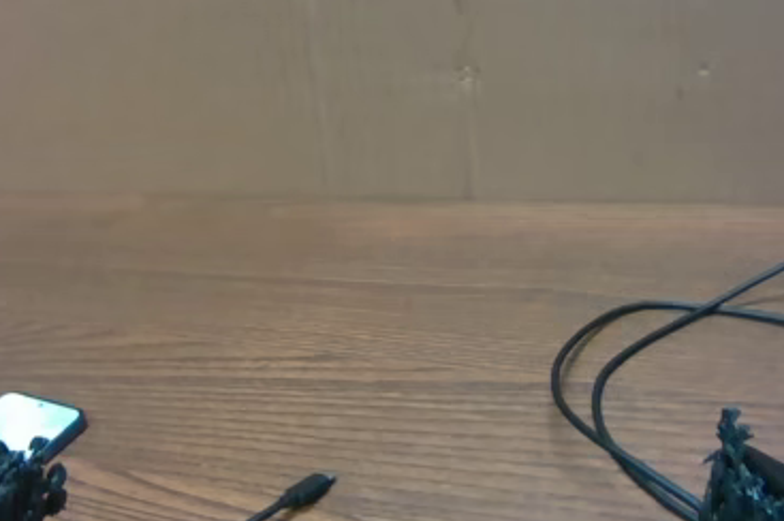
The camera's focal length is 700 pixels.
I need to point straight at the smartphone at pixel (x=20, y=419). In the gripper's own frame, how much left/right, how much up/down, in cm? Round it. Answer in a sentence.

The gripper should go 22 cm left and 22 cm down.

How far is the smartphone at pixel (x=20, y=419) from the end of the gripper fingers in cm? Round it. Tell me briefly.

About 41 cm from the smartphone at pixel (x=20, y=419).

